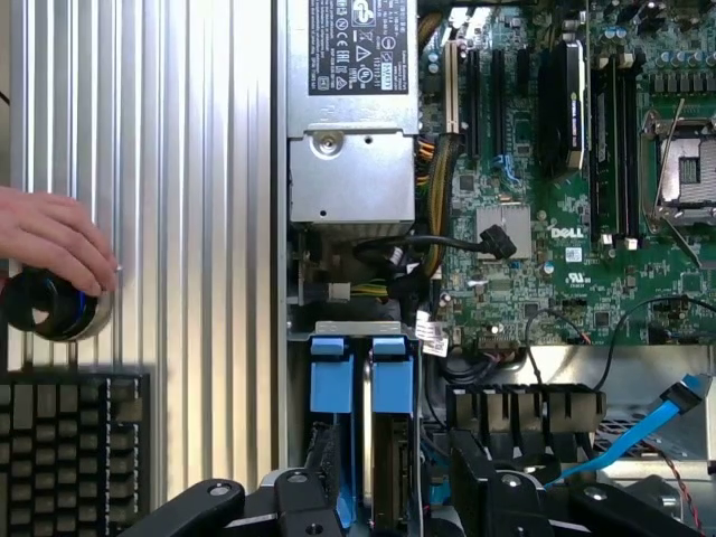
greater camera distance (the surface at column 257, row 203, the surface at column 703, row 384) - the surface at column 257, row 203
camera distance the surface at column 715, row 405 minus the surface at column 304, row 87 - 2.3 inches
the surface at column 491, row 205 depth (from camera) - 14.5 inches
